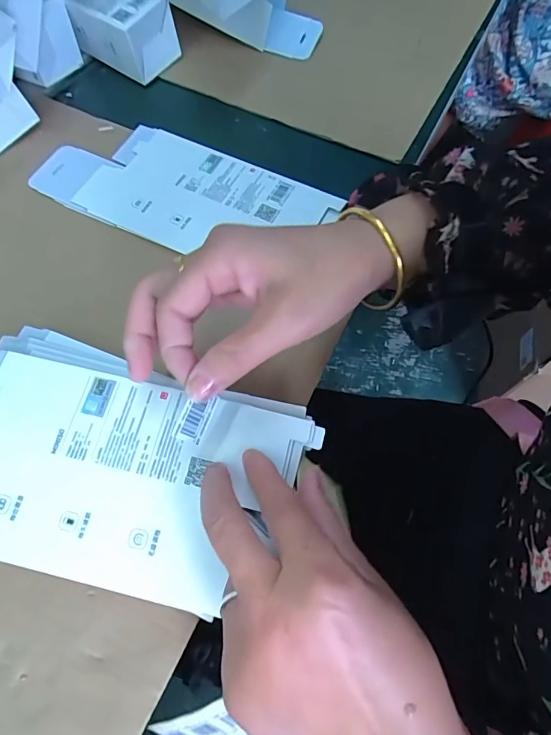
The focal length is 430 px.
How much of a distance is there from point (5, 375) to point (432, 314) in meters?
0.278

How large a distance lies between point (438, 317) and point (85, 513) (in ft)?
0.805

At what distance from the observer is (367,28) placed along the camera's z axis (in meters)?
0.697

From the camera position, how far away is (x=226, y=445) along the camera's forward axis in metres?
0.269

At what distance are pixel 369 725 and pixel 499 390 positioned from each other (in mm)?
881

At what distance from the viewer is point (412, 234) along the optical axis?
0.237 metres

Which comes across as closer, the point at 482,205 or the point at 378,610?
the point at 378,610

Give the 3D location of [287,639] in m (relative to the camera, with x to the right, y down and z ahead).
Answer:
(0.005, 0.107, 0.171)

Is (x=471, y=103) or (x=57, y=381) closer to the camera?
(x=57, y=381)

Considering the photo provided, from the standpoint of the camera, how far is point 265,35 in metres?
0.503

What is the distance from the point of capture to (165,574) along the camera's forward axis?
0.243 metres

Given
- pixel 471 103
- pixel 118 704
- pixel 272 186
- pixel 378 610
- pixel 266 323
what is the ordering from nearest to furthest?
pixel 378 610 → pixel 266 323 → pixel 118 704 → pixel 272 186 → pixel 471 103

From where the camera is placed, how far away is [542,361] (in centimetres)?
83.3

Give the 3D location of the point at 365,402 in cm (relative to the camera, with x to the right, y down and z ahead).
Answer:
(11.4, 4.4, 55.1)

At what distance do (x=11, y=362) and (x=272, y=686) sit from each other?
0.799 feet

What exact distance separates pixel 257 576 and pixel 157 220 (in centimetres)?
31.9

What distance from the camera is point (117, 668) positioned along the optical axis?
0.255 m

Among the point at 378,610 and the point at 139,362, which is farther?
the point at 139,362

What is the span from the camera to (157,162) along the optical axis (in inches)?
16.59

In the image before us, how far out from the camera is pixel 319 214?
0.399m

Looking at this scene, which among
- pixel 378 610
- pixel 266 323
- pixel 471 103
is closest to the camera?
pixel 378 610

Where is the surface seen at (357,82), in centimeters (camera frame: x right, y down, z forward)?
(15.2, -52.7, 80.4)

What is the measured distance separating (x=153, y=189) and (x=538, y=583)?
413 millimetres
